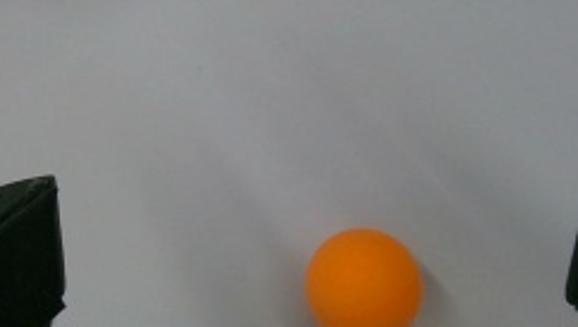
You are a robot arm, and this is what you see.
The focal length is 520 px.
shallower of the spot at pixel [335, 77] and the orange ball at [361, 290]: orange ball at [361, 290]
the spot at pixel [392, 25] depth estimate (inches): 10.8
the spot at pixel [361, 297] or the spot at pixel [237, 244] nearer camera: spot at pixel [361, 297]
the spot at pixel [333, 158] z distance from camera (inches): 9.2
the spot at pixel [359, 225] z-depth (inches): 8.6
